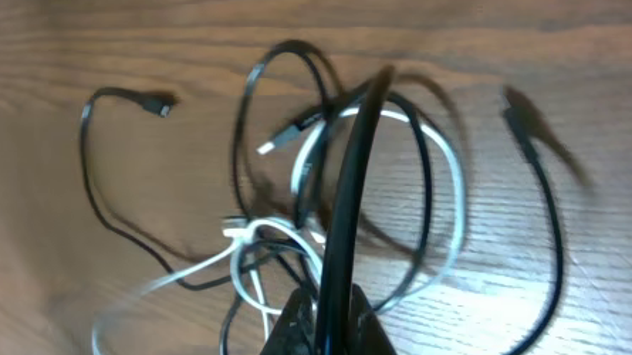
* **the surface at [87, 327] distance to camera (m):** 0.462
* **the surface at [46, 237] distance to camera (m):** 0.470
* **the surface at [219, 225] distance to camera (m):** 0.325
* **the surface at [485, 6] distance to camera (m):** 0.203
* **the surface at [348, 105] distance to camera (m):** 0.250
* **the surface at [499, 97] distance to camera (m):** 0.208
